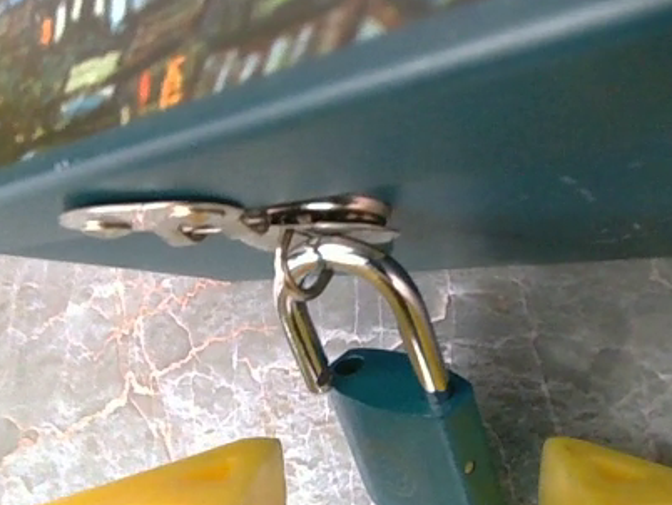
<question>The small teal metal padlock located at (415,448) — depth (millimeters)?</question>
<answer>86 millimeters</answer>
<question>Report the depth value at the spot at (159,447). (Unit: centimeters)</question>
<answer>17.1 centimeters</answer>
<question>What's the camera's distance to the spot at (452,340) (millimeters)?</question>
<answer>115 millimeters</answer>
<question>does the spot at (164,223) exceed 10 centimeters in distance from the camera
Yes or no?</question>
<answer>no</answer>
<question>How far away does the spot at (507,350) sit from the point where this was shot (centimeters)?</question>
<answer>10.6 centimeters</answer>
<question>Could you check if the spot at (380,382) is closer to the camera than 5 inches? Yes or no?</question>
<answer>yes</answer>
